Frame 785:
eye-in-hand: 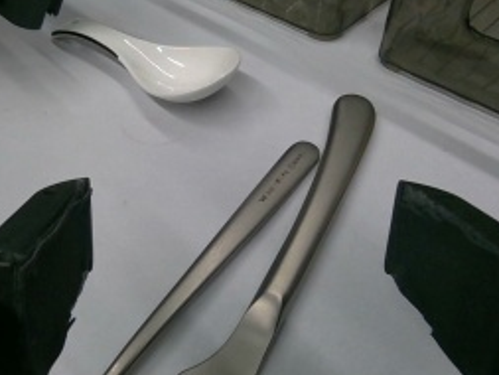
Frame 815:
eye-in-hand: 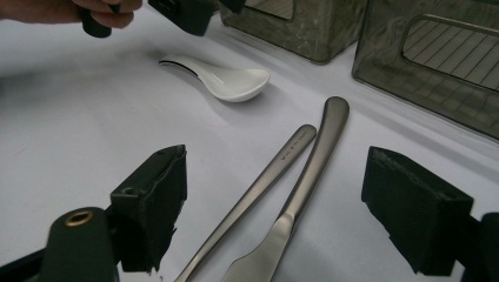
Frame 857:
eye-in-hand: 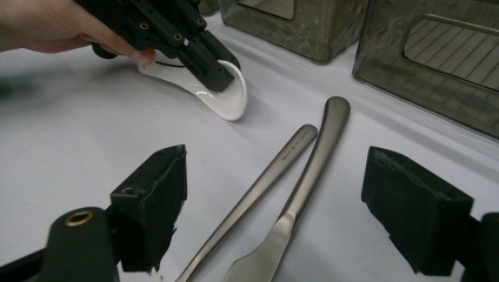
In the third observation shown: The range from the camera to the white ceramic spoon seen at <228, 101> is 202 mm.
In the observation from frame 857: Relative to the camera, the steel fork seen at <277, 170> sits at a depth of 163 mm.
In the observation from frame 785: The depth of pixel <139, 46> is 215 mm.
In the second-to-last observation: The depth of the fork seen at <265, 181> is 159 mm.
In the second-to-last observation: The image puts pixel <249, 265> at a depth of 129 mm.
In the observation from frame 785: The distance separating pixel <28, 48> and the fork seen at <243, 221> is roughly 182 mm.
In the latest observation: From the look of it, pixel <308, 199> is 146 mm from the camera.
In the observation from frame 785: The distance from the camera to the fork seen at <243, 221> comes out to 162 mm.
